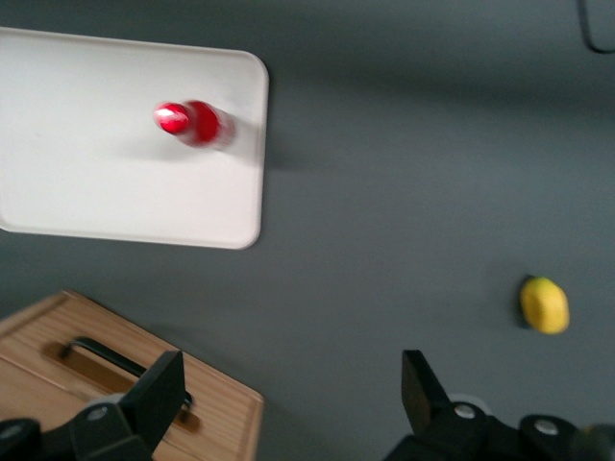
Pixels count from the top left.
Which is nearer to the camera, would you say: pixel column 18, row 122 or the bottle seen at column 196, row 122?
bottle seen at column 196, row 122

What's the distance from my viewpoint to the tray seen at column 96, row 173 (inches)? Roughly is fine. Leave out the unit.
20

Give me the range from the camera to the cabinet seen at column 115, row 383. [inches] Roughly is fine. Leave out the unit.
17

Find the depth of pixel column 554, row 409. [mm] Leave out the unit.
620

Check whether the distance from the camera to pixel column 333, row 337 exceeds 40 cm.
Yes.

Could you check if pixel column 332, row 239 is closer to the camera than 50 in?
Yes.

